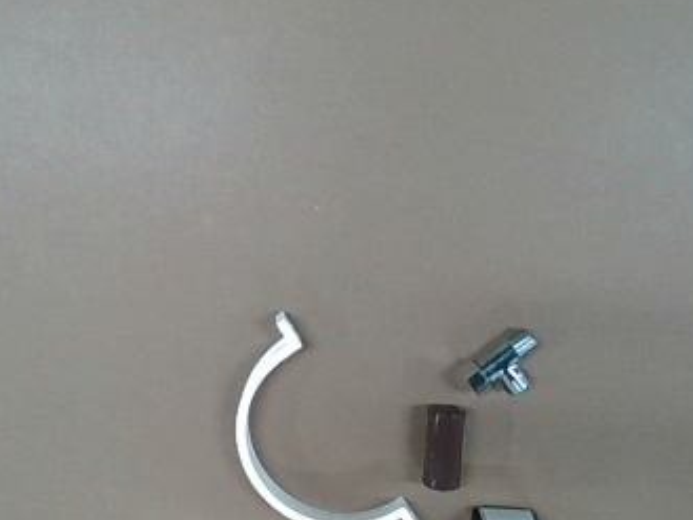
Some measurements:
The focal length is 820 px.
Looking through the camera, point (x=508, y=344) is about 61.1 cm away.
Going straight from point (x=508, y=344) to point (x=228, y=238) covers 22.3 cm.
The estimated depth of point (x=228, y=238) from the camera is 61.6 cm.
